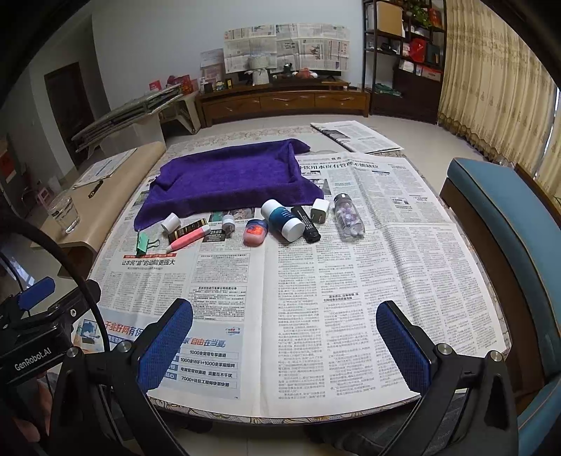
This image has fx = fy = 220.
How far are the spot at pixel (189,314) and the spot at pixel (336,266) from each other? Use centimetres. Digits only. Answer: 24.1
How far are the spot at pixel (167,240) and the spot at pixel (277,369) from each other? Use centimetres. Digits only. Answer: 29.7
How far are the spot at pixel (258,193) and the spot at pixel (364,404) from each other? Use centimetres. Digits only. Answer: 36.7
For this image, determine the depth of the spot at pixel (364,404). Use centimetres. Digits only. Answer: 17.8
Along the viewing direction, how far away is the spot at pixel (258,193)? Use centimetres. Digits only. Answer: 38.6
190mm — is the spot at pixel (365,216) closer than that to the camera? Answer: No.
